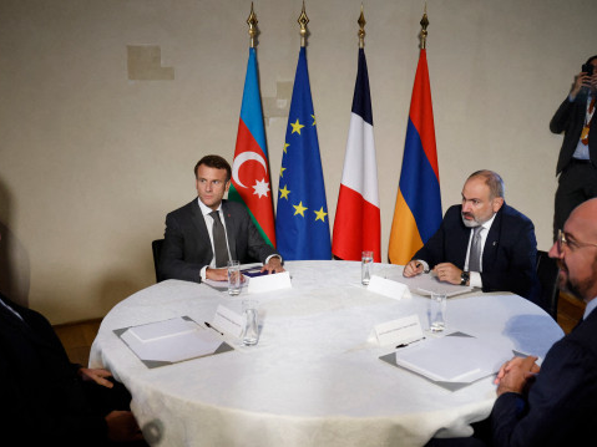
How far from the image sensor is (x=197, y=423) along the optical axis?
49.7 inches

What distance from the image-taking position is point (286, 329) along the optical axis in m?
1.73

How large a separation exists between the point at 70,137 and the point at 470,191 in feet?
9.20

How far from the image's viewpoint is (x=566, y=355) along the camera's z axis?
1.16m

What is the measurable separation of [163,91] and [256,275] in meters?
2.06

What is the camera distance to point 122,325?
1.77 m

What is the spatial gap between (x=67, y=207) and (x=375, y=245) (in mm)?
2455

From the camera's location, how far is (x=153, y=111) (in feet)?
12.3

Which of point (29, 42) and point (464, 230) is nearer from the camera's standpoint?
point (464, 230)

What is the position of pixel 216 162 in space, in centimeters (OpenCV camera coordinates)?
(-46, -34, 272)

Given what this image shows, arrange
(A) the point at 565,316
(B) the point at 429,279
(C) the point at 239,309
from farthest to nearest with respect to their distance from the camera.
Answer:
(A) the point at 565,316 > (B) the point at 429,279 > (C) the point at 239,309

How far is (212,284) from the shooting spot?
225cm

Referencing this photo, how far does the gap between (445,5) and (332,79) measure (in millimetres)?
1250

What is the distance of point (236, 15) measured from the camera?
386 cm

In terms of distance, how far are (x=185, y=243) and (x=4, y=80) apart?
1.89 meters

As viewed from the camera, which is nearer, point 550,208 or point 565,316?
point 565,316

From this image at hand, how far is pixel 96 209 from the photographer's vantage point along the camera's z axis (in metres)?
3.72

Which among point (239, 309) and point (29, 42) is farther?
point (29, 42)

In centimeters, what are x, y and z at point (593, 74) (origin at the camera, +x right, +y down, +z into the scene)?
(261, -132, 443)

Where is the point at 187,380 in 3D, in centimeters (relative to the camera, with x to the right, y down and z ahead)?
(-31, 44, 136)

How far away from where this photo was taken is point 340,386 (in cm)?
134

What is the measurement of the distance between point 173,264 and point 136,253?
1.62m

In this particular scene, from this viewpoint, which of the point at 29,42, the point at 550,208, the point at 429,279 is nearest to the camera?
the point at 429,279
